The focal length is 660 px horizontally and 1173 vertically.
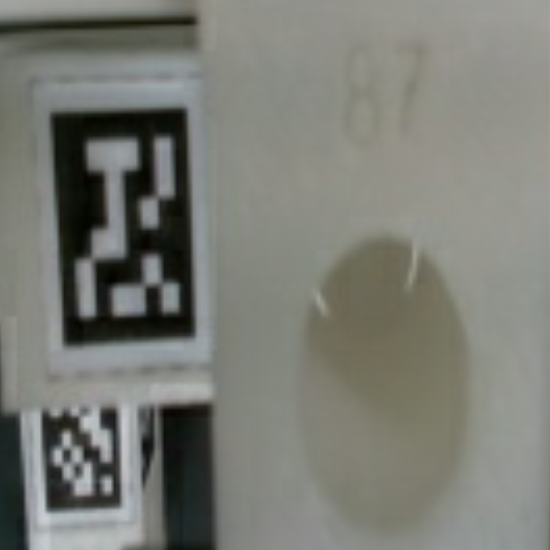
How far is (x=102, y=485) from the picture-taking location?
0.180 meters

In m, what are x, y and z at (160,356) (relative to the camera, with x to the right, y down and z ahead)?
(-0.017, 0.007, 0.101)

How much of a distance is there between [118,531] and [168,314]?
0.092 m

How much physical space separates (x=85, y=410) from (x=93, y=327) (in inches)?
3.16

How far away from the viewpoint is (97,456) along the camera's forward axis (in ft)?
0.587

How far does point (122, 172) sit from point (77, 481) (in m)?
0.096

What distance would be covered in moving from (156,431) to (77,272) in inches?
4.19

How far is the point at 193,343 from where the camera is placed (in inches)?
3.97

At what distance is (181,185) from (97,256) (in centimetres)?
1.4

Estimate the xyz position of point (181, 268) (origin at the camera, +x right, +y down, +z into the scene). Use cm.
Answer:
(-1.4, -0.1, 9.9)

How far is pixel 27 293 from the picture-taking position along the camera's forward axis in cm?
10.1

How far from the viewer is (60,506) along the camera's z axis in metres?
0.181

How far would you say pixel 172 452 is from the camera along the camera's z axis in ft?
0.691

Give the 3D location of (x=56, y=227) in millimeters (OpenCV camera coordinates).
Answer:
(-32, -4, 99)

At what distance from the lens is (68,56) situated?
0.096 m

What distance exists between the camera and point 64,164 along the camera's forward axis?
0.320 ft

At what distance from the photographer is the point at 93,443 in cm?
17.9
